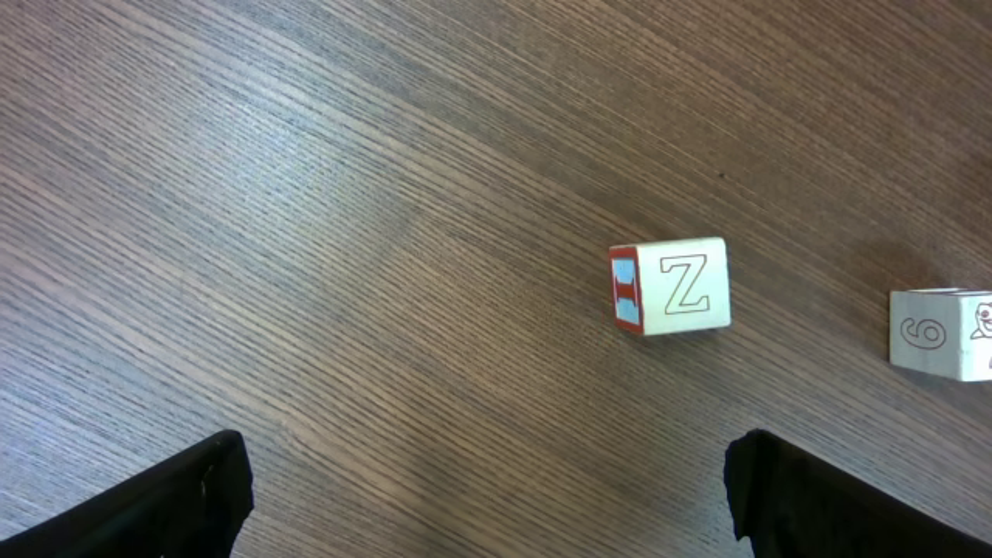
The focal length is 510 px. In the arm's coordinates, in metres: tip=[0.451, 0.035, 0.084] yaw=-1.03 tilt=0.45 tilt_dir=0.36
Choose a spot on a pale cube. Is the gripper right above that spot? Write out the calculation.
Pale cube: pixel (670, 273)
Where the gripper would land: (473, 365)
Gap right in the picture ~ 0.062 m
Gap up in the picture ~ 0.036 m
Picture right, in the arm's axes = (cos(yaw), sin(yaw)) = (cos(-1.03), sin(-1.03)) = (0.515, -0.857)
Picture up, in the arm's axes = (-sin(yaw), cos(yaw)) = (0.857, 0.515)
Move = gap right * picture right + gap up * picture up = 0.062 * (0.515, -0.857) + 0.036 * (0.857, 0.515) = (0.063, -0.035) m
New position = tip + move = (0.451, 0.035) + (0.063, -0.035) = (0.514, 0.000) m
Distance to move = sqrt(0.063**2 + (-0.035)**2) = 0.072 m
Lined up (within 0.02 m)? 0.072 >= 0.02, so no
